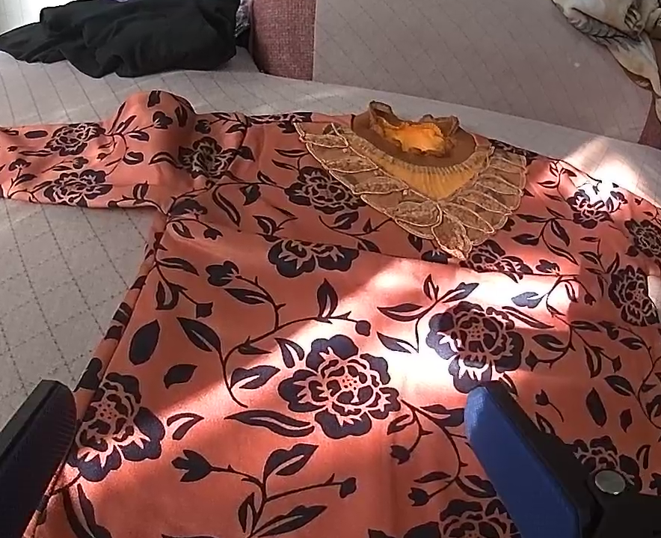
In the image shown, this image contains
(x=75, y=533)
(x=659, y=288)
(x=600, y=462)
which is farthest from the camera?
(x=659, y=288)

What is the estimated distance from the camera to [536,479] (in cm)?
7.9

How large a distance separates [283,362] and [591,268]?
323mm

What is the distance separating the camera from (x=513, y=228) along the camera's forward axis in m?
0.439

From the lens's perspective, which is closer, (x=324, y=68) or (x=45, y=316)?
(x=45, y=316)

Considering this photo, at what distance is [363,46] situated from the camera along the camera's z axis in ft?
2.074

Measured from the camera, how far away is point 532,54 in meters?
0.635

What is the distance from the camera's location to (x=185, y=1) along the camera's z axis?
569 millimetres

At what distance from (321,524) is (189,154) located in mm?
358

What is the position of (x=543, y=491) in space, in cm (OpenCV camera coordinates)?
(4.3, 4.4, 7.6)

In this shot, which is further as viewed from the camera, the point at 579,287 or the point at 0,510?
the point at 579,287

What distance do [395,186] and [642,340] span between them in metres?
0.284

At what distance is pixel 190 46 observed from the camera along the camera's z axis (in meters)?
0.550

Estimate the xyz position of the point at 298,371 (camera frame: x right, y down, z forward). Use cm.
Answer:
(-1.9, 6.6, 28.9)

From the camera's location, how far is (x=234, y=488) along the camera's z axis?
0.226m

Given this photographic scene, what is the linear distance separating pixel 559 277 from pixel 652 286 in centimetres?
17.3

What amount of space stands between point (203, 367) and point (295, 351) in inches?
2.40

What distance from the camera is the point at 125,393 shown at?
0.248 m

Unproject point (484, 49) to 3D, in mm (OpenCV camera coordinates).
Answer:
(249, -334, 631)

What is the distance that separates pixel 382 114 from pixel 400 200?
15.3 centimetres

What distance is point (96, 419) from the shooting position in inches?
9.19

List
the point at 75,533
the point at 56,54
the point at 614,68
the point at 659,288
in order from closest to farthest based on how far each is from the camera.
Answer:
the point at 75,533
the point at 659,288
the point at 56,54
the point at 614,68
